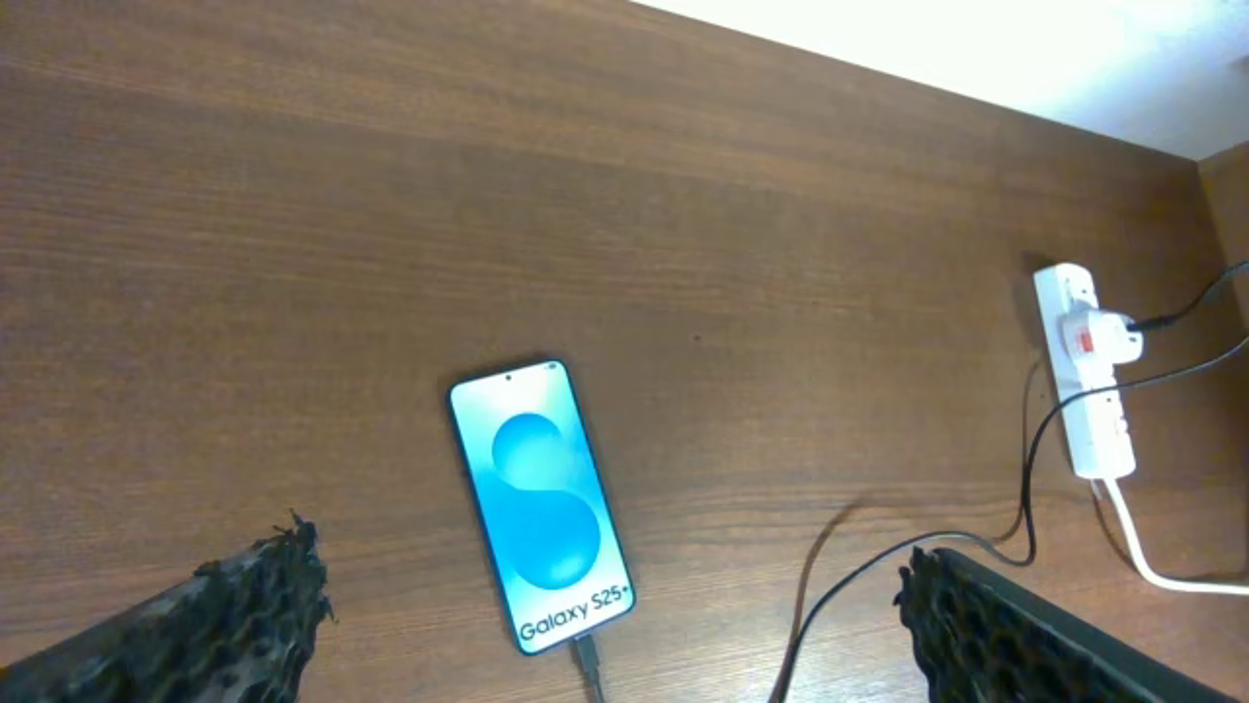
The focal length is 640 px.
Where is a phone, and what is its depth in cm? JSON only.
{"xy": [553, 539], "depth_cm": 36.6}
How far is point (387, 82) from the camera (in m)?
0.397
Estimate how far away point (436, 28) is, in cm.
41.9
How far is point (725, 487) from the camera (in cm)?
43.1
